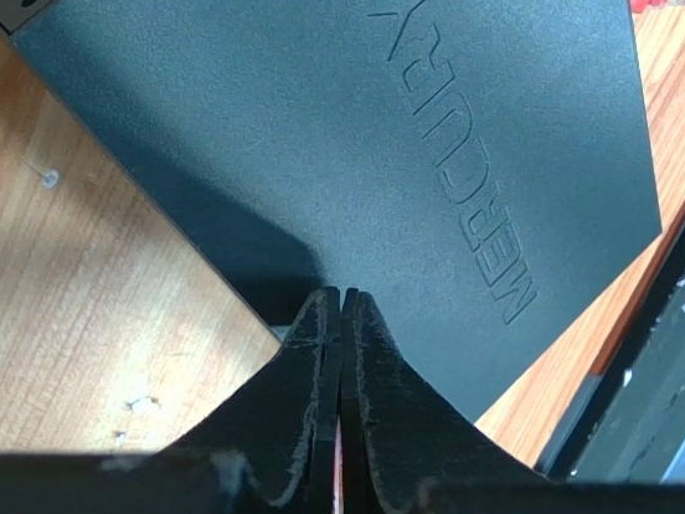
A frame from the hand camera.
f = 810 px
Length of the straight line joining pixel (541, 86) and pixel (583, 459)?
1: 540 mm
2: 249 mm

2

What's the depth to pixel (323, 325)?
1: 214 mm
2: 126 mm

2

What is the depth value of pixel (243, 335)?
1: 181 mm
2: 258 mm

1

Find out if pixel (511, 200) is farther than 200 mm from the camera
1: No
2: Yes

1

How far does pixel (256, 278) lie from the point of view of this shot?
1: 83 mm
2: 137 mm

2

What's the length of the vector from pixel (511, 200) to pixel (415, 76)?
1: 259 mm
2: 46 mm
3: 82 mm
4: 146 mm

2

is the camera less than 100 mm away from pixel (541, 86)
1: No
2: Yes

1

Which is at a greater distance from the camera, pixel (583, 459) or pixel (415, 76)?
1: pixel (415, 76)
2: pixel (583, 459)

2

